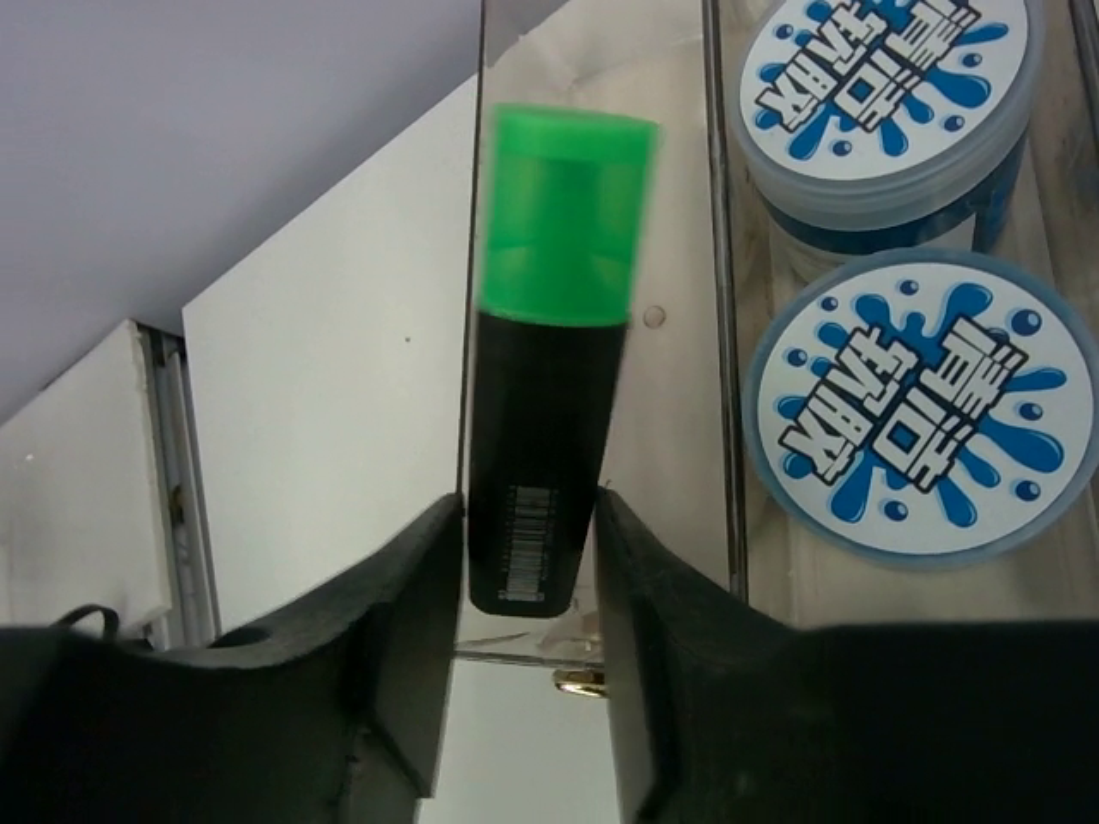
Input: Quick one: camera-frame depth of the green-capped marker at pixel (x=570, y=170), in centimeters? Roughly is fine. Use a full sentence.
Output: The green-capped marker at pixel (x=570, y=170) appears at a camera distance of 10cm.
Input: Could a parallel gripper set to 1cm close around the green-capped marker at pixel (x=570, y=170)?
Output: No
